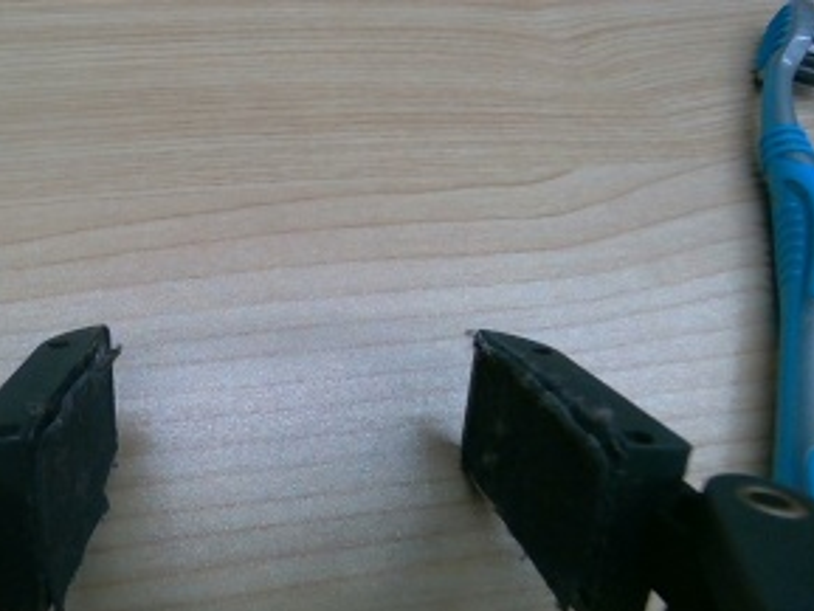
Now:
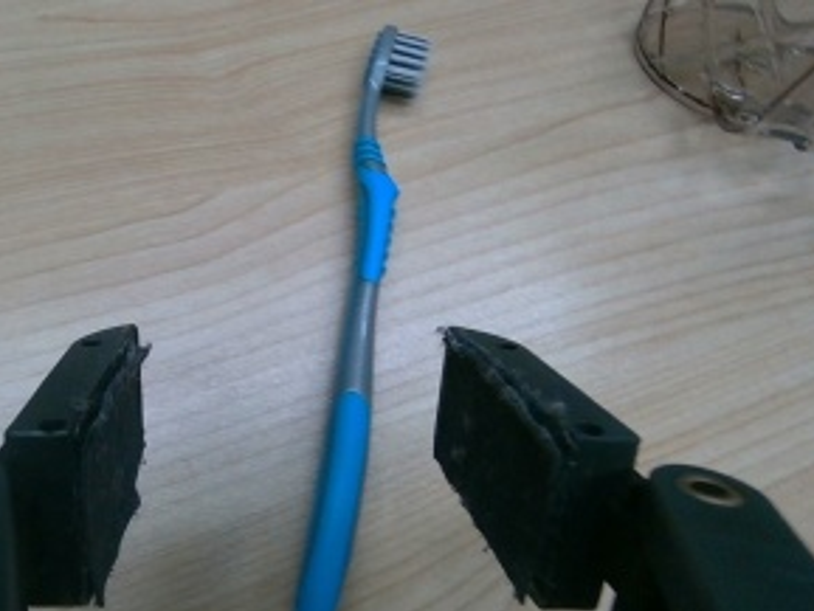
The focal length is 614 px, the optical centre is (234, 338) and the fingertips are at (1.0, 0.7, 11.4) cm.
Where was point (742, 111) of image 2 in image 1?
out of view
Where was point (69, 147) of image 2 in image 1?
[388, 92]
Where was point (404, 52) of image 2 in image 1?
out of view
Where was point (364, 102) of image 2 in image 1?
[772, 84]
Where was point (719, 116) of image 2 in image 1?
out of view
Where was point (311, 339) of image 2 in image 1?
[715, 366]
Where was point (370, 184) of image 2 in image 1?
[805, 180]
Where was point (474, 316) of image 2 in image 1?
out of view
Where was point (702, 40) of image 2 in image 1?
out of view
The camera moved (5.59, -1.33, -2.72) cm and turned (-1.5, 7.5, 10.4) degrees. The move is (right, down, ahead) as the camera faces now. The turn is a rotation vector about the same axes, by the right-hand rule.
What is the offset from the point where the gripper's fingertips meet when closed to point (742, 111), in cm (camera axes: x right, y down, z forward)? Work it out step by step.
In image 1: out of view, so can't triangulate
Depth by eye: about 17.8 cm
Right of the camera: about 14.9 cm
Down from the camera: about -6.7 cm
From the fingertips = (right, down, depth) - fingertips = (14.9, -6.7, 17.8) - (1.0, 0.7, 11.4) = (13.9, -7.4, 6.4) cm
Between the fingers? no
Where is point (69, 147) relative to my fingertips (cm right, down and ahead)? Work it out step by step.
In image 1: (388, 92)
Lens distortion: small
With the camera's turn undone = (388, 92) rotated by (1.5, -7.5, -10.4) degrees = (259, 62)
Shift in x = 259 - 69 = 190 px
Pixels from centre = 259 - 234 = 25 px
Depth = (focal length * move right - pixels from centre * move ahead) / shift = (614 * 5.59 - 25 * (-2.72)) / 190 = (3432.26 - (-68)) / 190 = 3500.26 / 190 = 18.4 cm
Right of the camera = (x - centre x) * depth / focal length = (69 - 234) * 18.4 / 614 = -4.9 cm
Down from the camera = (y - centre y) * depth / focal length = (147 - 338) * 18.4 / 614 = -5.7 cm
From the fingertips = (right, down, depth) - fingertips = (-4.9, -5.7, 18.4) - (1.0, 0.7, 11.4) = (-5.9, -6.4, 7.0) cm
Between the fingers? no
